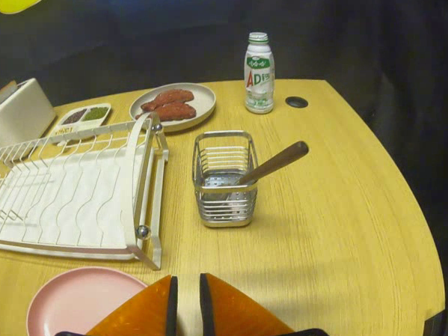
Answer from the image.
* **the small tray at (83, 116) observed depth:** 55.3 centimeters
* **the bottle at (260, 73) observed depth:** 44.1 centimeters
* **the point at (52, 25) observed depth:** 46.1 centimeters
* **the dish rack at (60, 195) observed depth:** 36.2 centimeters
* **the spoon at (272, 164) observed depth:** 21.6 centimeters
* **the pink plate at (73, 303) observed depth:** 20.5 centimeters
